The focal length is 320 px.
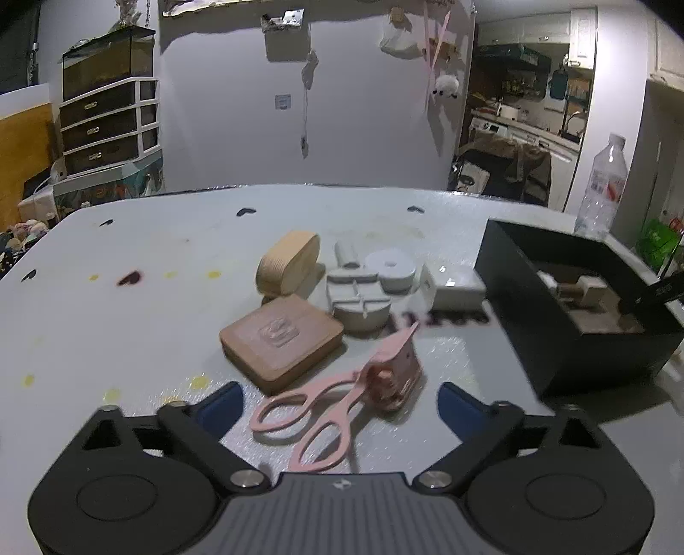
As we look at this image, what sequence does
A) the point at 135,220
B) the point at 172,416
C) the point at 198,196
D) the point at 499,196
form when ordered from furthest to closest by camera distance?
the point at 499,196 > the point at 198,196 > the point at 135,220 > the point at 172,416

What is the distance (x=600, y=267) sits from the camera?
1.019ft

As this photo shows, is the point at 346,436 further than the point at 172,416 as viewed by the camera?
Yes

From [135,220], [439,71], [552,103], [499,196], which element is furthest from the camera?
[552,103]

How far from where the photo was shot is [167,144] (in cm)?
93.7

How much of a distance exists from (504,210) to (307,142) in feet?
2.556

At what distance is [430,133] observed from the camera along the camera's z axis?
3.368 ft

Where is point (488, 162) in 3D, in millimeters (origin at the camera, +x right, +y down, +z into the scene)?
(559, -567, 1017)

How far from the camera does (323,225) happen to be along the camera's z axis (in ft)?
1.311

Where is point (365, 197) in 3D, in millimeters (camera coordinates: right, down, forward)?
(39, -184, 488)

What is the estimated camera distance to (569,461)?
0.057m

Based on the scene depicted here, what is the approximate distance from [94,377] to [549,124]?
318.8 cm

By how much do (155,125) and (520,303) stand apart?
3.934ft

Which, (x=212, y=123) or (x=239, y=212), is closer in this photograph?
(x=239, y=212)

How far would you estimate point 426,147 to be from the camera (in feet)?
3.478

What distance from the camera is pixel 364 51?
0.810 meters

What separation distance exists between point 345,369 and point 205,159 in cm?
111.3

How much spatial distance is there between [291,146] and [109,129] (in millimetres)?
649

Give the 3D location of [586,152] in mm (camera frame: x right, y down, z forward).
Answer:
(1474, -963, 1304)

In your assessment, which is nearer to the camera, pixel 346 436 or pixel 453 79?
pixel 346 436

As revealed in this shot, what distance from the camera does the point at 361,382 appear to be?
189mm

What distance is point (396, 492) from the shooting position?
0.190ft

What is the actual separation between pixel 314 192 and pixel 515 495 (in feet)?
1.658
